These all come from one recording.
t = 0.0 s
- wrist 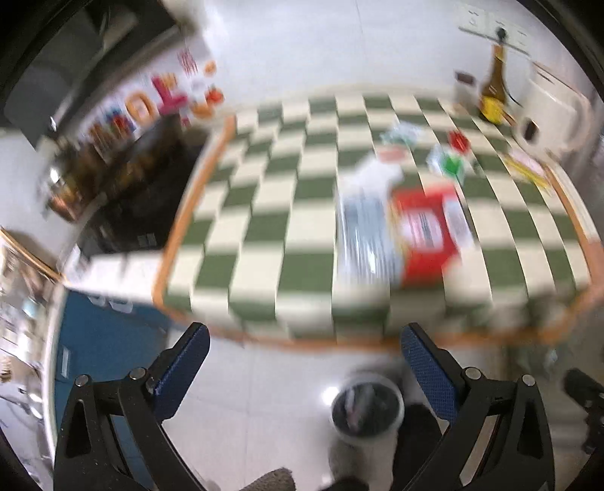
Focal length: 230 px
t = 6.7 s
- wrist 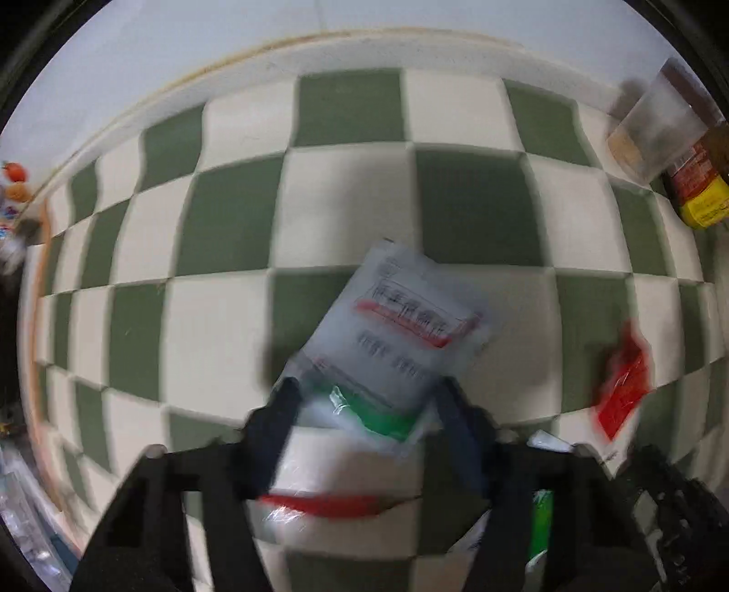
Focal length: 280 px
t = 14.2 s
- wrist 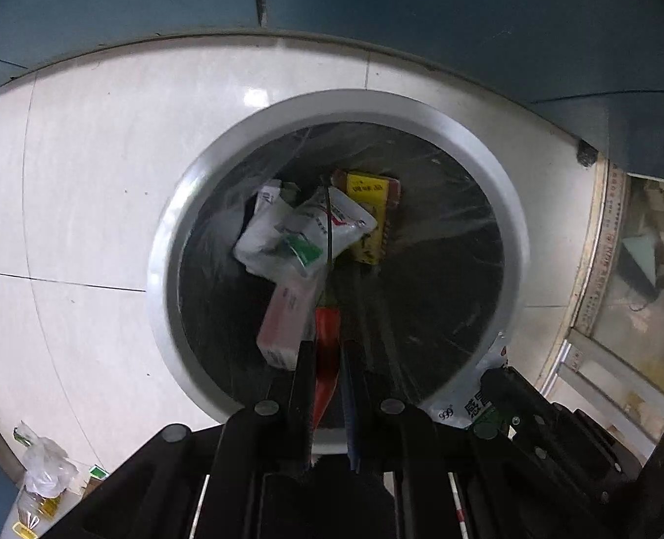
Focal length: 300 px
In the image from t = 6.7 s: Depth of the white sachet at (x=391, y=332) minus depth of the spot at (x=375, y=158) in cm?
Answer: -2.1 centimeters.
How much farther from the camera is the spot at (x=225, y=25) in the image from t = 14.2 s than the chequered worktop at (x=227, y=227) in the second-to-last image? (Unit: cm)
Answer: 9.2 centimeters.
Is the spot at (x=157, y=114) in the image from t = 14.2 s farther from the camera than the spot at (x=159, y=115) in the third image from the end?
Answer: No.
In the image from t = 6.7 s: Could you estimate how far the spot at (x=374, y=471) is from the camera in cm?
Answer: 11.1 centimeters.
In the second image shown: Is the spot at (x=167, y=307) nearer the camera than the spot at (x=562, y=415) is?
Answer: No.
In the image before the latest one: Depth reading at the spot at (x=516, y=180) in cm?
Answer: 13.2 centimeters.
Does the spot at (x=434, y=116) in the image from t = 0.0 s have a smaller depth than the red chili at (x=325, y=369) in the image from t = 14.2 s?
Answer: No.
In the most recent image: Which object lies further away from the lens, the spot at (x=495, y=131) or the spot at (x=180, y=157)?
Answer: The spot at (x=495, y=131).
